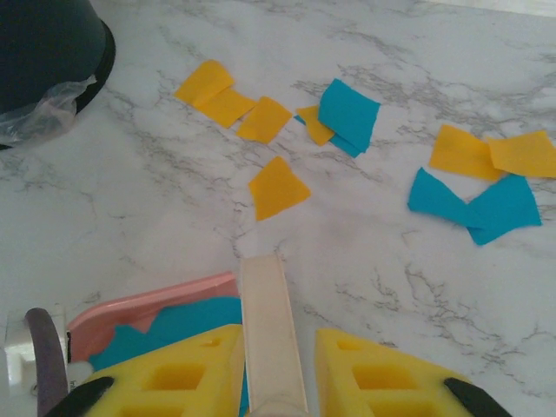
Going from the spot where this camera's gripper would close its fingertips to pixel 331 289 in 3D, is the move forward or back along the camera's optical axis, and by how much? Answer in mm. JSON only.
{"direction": "forward", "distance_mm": 165}

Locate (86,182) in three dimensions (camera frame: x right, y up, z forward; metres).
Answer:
(-0.180, 0.028, 0.319)

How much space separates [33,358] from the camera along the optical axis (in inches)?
5.39

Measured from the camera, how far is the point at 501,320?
24.0 centimetres

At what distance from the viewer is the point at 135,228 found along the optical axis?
29.4cm

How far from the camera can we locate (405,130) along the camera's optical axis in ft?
1.048

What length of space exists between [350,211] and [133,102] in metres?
0.255

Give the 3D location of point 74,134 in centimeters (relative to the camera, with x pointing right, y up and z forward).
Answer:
(-20.8, 7.9, 34.7)

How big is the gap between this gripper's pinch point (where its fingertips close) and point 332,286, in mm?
173

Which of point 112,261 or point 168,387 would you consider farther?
point 112,261

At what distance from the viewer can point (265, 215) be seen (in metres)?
0.290

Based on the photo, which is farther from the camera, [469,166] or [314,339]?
[469,166]

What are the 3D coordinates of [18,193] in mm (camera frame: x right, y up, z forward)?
(-244, 17, 319)

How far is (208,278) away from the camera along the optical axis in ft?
0.866

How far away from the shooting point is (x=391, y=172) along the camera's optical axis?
30.0 cm

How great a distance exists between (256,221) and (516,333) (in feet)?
0.675

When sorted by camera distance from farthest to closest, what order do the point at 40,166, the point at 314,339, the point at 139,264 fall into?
the point at 40,166 > the point at 139,264 > the point at 314,339

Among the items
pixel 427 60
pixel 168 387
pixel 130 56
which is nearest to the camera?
pixel 168 387

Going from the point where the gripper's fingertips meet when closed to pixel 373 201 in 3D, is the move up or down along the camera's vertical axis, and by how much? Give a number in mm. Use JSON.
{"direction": "up", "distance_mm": 44}

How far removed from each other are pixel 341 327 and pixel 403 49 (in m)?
0.301

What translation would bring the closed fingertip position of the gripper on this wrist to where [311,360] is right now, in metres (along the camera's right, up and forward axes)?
(0.023, -0.068, 0.144)

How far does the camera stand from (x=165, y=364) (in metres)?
0.070

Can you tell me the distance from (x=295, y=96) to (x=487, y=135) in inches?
7.25

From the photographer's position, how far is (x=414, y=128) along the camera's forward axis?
32.0 centimetres

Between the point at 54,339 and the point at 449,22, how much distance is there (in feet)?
1.509
